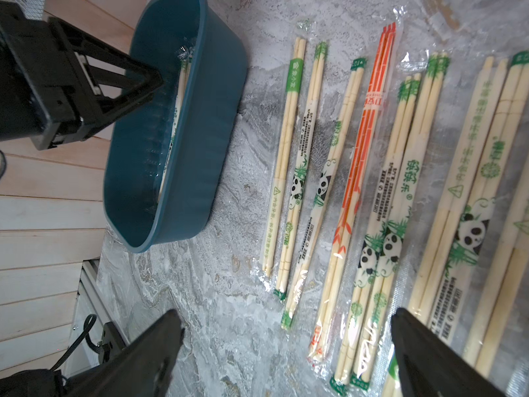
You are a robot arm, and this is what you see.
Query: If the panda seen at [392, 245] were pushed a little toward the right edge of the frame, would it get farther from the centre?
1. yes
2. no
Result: 1.
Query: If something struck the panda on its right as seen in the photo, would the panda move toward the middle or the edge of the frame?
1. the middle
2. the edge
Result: 1.
